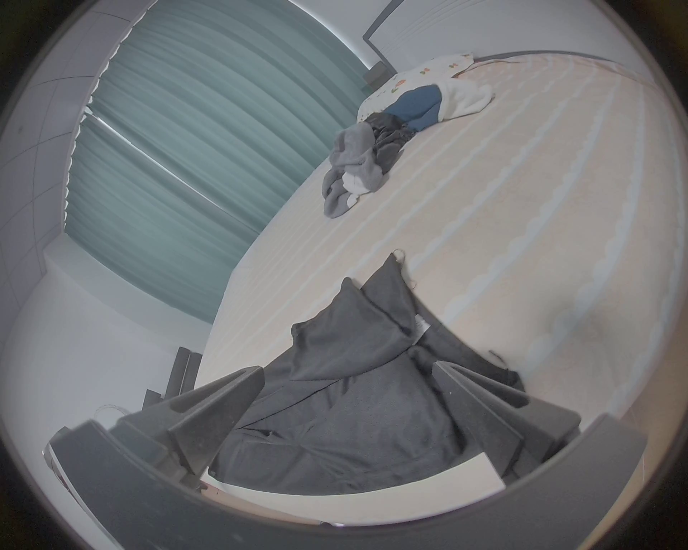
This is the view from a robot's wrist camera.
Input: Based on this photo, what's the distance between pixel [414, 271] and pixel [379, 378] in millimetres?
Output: 123
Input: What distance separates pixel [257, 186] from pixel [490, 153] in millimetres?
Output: 1629
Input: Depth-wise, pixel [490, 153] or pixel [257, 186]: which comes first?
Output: pixel [490, 153]
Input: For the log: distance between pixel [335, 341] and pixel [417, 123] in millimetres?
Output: 525
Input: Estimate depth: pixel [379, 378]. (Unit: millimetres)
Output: 159
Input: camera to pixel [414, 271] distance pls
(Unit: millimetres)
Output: 209
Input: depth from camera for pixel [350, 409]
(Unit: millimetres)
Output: 158
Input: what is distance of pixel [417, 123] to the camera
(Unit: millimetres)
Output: 368
